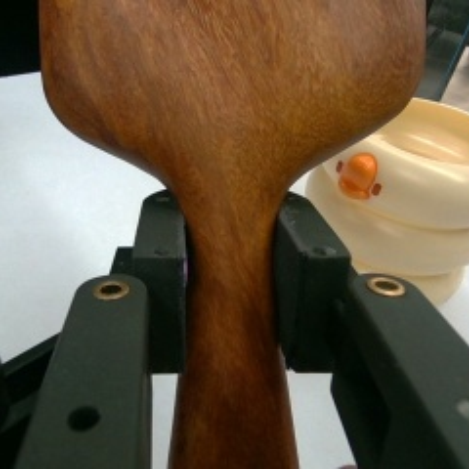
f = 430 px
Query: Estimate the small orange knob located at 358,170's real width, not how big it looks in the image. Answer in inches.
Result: 0.6 in
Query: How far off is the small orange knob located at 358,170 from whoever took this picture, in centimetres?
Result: 20.2 cm
